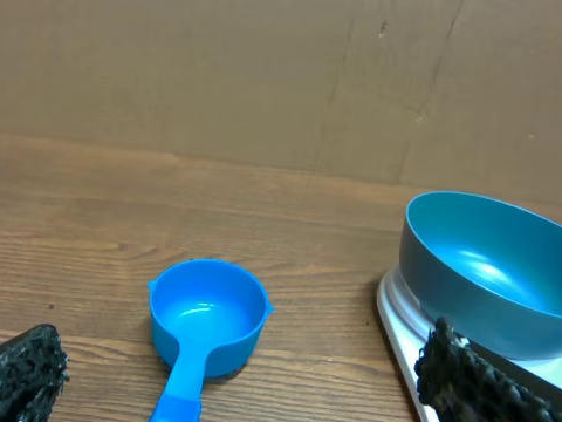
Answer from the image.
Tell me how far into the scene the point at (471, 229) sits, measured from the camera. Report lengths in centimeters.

39.5

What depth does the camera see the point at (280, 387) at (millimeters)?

278

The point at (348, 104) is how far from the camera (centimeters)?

59.7

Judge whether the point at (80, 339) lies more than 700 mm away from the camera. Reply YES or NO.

NO

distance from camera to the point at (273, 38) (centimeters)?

53.8

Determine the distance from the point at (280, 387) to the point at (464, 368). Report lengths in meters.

0.219

